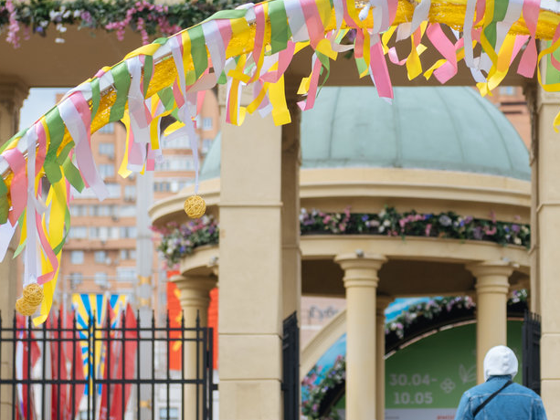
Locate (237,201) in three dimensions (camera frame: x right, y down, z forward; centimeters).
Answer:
(-38, -8, 1519)

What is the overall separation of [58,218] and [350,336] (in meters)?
14.2

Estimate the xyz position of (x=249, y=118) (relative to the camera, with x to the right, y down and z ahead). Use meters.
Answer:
(-0.27, -0.82, 15.29)

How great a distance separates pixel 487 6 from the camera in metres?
8.88

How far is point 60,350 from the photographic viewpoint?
14813mm

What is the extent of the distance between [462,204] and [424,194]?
1.94 feet

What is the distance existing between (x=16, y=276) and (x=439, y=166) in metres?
8.67

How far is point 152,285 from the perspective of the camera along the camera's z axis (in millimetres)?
64075

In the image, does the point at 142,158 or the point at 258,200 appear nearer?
the point at 142,158

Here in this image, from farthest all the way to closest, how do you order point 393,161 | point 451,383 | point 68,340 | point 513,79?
1. point 451,383
2. point 393,161
3. point 513,79
4. point 68,340

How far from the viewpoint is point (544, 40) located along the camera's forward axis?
9.17 meters

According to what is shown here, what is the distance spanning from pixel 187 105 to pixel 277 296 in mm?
5964

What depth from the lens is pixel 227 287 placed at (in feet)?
49.3

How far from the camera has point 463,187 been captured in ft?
79.0

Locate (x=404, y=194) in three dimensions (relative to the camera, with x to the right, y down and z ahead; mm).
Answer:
(1744, -211, 23895)

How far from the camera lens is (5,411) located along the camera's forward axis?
55.6 ft

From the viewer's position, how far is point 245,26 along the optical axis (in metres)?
9.07

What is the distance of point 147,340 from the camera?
47.3ft

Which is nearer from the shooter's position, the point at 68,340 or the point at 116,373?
the point at 68,340

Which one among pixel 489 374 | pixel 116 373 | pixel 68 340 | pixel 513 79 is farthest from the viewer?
pixel 116 373

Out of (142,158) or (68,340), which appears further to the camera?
(68,340)

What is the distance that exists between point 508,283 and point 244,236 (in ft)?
33.8

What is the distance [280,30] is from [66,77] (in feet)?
30.7
